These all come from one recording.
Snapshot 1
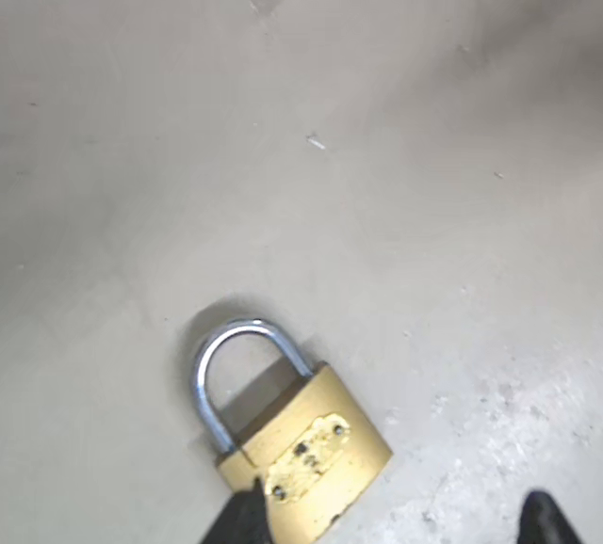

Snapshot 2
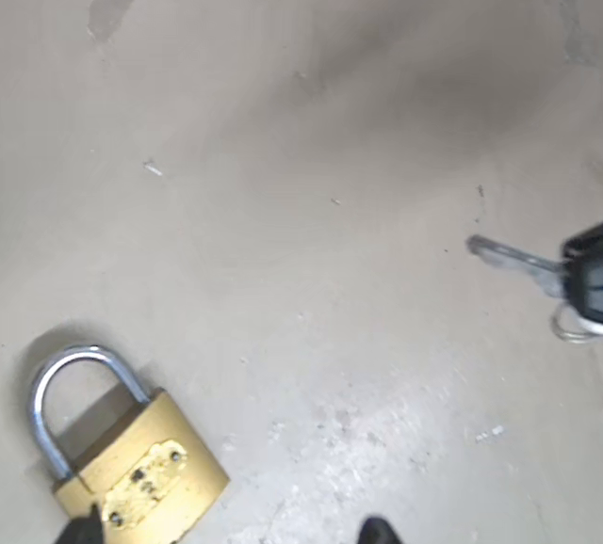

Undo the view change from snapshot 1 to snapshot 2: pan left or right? Left.
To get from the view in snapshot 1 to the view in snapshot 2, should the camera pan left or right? Right.
